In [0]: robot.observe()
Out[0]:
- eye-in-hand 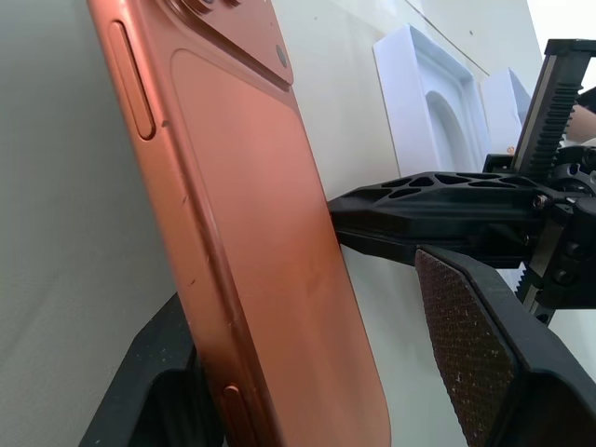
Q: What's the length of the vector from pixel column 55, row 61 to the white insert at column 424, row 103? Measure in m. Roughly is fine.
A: 0.16
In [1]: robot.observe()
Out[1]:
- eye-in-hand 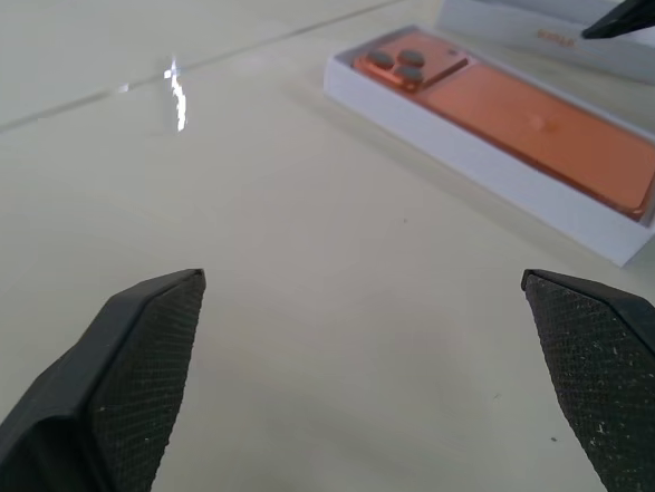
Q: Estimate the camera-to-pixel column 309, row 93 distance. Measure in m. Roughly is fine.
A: 0.25
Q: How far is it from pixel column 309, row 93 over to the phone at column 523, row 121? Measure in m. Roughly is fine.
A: 0.12
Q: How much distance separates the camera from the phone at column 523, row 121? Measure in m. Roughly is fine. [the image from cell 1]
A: 0.23
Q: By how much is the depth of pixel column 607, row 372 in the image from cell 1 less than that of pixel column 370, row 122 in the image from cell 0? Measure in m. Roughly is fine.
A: 0.11
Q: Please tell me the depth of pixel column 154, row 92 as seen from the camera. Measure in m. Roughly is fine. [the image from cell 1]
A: 0.23
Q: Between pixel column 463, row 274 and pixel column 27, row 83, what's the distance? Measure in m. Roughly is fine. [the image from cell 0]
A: 0.10
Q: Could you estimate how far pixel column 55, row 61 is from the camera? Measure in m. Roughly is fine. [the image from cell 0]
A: 0.08
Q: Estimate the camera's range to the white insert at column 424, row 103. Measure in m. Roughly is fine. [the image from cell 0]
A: 0.19
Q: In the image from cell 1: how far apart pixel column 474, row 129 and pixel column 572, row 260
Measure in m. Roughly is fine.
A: 0.08
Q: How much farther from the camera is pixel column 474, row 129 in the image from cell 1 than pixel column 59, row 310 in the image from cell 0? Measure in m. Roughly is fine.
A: 0.14
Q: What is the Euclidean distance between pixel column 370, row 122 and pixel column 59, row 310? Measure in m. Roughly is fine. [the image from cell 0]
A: 0.16
